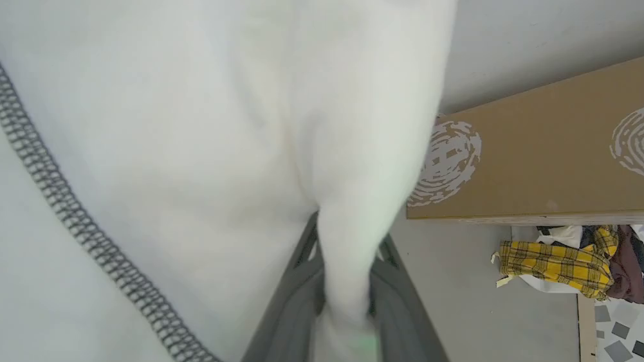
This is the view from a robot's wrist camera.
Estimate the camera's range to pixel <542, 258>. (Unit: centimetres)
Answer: Approximately 88.8 centimetres.
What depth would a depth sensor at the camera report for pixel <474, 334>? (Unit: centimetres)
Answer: About 88.4 centimetres.
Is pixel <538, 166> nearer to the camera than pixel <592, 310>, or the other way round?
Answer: I'd say pixel <538, 166>.
